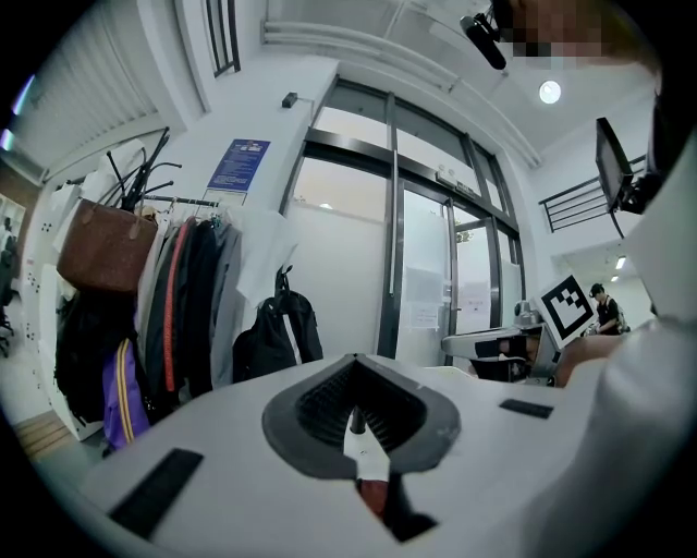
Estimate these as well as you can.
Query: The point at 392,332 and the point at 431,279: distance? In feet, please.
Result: The point at 392,332 and the point at 431,279 are 2.1 feet apart.
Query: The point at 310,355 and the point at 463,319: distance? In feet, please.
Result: The point at 310,355 and the point at 463,319 are 5.3 feet apart.
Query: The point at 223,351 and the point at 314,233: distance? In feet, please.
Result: The point at 223,351 and the point at 314,233 are 3.3 feet apart.
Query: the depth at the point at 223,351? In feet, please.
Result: By my estimate, the point at 223,351 is 1.5 feet from the camera.
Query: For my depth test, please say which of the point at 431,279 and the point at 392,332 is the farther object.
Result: When the point at 431,279 and the point at 392,332 are compared by camera distance, the farther is the point at 431,279.
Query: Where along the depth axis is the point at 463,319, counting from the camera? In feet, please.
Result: The point at 463,319 is at a depth of 4.9 feet.
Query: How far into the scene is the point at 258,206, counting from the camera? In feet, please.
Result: The camera's distance to the point at 258,206 comes out to 2.7 feet.
